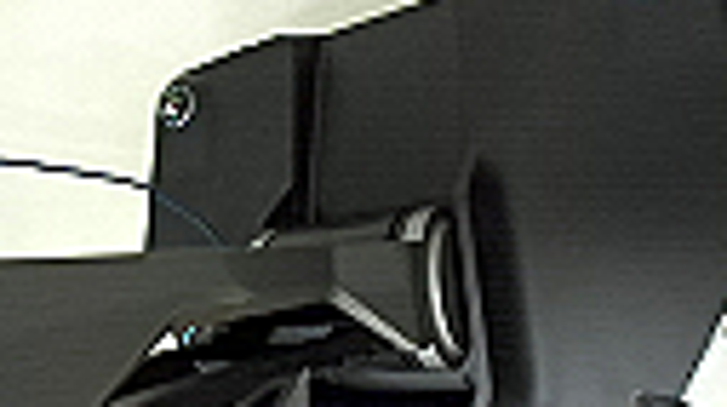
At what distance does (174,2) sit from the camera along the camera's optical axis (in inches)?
39.19

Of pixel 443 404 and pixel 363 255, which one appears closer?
pixel 363 255

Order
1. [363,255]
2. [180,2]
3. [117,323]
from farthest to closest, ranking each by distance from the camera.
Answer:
[180,2]
[363,255]
[117,323]

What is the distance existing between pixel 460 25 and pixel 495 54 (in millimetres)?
46

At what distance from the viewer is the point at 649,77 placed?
0.383 metres

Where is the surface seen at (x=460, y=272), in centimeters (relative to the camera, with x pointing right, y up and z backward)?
(7.3, -5.1, -38.8)

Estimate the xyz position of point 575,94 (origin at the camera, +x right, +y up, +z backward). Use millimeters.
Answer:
(170, 88, -405)

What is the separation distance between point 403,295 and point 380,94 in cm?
26.9

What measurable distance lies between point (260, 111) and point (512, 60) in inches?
11.28

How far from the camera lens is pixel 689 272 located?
35.5 centimetres

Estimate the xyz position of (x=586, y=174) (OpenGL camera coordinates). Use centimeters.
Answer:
(17.3, 2.2, -39.3)

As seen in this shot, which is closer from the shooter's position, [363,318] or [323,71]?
[363,318]

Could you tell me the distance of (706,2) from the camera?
36.8 centimetres

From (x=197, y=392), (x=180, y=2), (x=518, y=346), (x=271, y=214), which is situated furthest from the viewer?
(x=180, y=2)

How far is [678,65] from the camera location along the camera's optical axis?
37.4 cm

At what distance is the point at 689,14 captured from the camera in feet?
1.225

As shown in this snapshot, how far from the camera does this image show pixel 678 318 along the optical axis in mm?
355

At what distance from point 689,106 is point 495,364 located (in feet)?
0.795

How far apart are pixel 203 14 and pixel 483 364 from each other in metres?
0.836

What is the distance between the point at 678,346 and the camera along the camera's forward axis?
1.158 ft

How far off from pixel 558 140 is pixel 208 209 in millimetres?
386

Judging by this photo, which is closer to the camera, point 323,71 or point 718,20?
point 718,20

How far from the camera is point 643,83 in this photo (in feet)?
1.260
